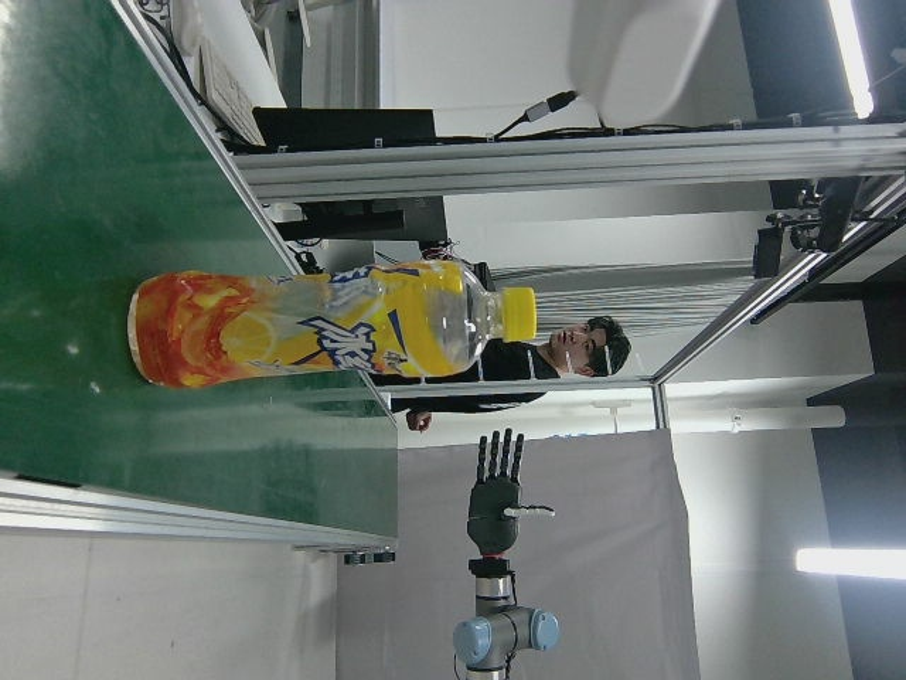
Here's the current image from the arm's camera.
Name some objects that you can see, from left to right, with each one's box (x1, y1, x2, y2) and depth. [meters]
- yellow plastic drink bottle: [127, 261, 537, 387], 0.345 m
- white keyboard: [201, 37, 265, 146], 1.185 m

